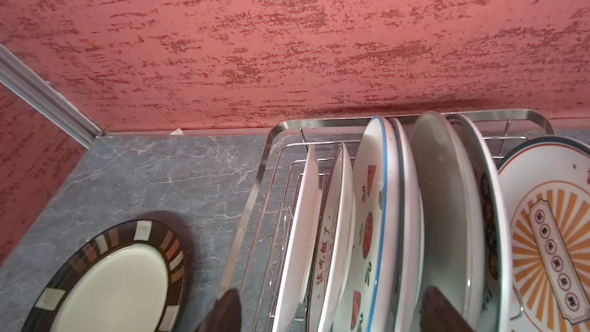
**Question:** In the end effector's frame, what displacement reaches the brown-rimmed beige plate near (107, 311)? I need it in millimetres.
**Answer:** Left 281 mm, down 255 mm, forward 176 mm.

**Question:** How far laterally do the gripper fingers have to travel to be aligned with the orange-sunburst plate near (566, 270)? I need it in millimetres.
**Answer:** Right 177 mm.

**Question:** Along the approach axis, how far is the orange-sunburst plate near (566, 270) ahead of the jaws? I need it in millimetres.
**Answer:** 92 mm.

